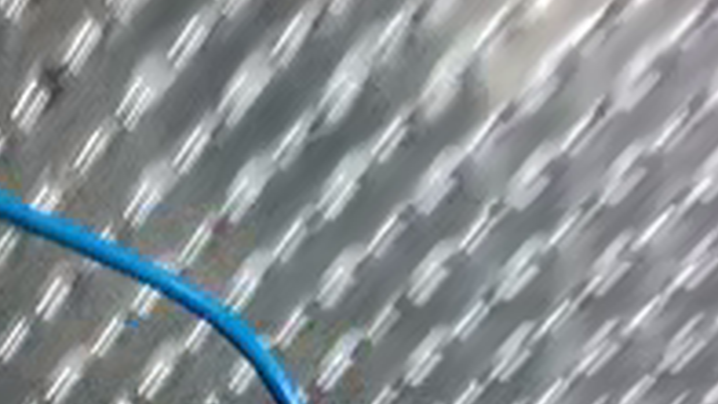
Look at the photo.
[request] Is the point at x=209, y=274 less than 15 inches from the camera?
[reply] yes
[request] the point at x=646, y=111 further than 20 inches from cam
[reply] no
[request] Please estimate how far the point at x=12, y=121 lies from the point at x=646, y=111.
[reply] 5.0 inches
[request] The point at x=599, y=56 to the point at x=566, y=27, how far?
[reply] 0.4 inches
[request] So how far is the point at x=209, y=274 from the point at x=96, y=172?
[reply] 1.2 inches
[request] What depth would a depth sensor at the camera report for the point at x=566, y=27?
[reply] 8.8 inches
